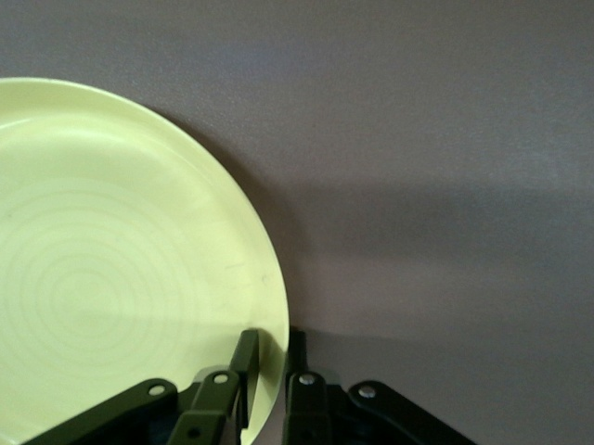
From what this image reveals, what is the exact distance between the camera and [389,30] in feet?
0.438

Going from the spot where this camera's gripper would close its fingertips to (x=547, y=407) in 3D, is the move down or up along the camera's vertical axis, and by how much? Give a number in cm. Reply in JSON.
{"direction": "down", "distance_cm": 2.2}

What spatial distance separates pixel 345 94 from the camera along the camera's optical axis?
13.8cm

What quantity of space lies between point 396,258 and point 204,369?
93mm

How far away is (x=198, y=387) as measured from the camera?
123 millimetres

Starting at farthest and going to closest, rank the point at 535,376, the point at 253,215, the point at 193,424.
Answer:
1. the point at 535,376
2. the point at 253,215
3. the point at 193,424

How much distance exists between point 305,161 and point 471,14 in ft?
0.269

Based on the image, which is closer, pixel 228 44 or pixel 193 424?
pixel 193 424

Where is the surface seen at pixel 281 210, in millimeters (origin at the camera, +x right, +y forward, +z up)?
(-7, 146, 5)

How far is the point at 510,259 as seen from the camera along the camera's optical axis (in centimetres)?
14.7

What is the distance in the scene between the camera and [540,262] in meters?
0.147

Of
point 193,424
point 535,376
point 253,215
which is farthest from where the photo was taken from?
point 535,376

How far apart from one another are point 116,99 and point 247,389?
114mm

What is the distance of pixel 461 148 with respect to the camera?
0.140 m

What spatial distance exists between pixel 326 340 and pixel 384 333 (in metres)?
0.025

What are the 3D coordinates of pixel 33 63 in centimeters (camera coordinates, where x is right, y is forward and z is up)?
(-10.4, 13.9, 6.3)

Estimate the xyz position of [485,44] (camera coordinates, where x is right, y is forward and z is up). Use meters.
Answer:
(0.070, 0.133, 0.068)

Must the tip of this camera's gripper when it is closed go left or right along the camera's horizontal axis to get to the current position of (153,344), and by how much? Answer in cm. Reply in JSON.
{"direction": "left", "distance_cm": 5.1}

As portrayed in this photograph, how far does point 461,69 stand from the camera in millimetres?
135

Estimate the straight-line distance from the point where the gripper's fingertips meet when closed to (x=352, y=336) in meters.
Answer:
0.036

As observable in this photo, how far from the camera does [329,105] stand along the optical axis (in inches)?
5.46

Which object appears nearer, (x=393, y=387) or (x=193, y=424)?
(x=193, y=424)

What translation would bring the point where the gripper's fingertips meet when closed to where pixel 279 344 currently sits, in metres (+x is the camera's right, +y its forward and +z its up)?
(0.003, -0.022, 0.012)

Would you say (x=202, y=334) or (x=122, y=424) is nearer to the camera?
(x=122, y=424)

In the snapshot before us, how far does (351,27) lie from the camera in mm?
134

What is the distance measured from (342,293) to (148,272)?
81mm

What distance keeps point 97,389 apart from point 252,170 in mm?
118
